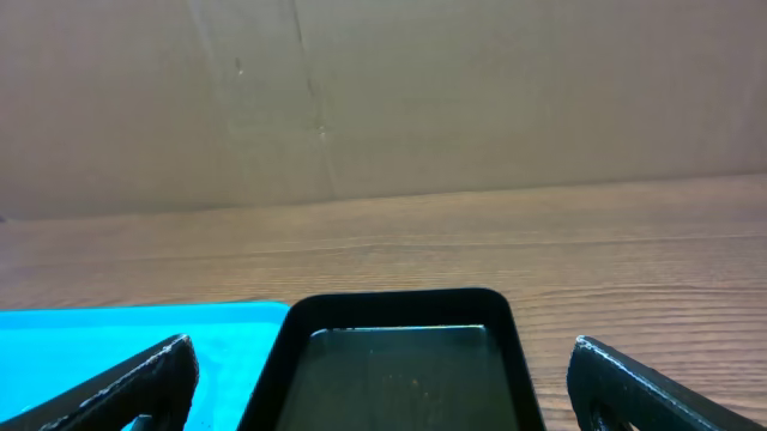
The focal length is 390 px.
(1) How far must the fingertips go to be at the black tray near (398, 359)? A rough figure will do.
Solution: I'd put it at 24 cm.
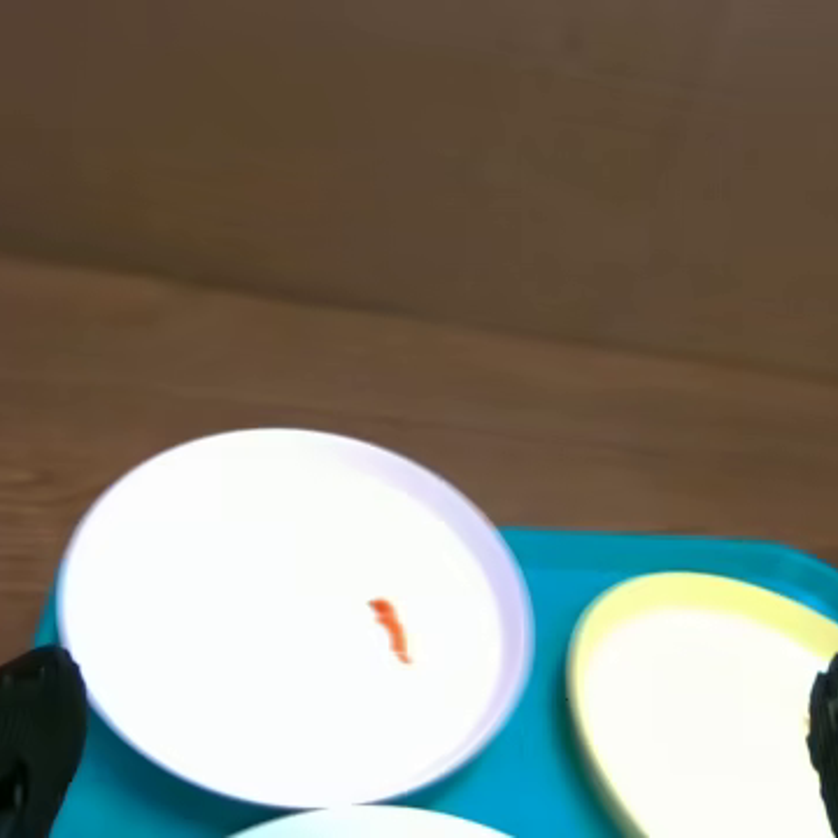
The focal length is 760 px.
(2) How far must the fingertips go to be at the white plate near (240, 548)? A rough figure will do.
Solution: I'd put it at 26 cm.
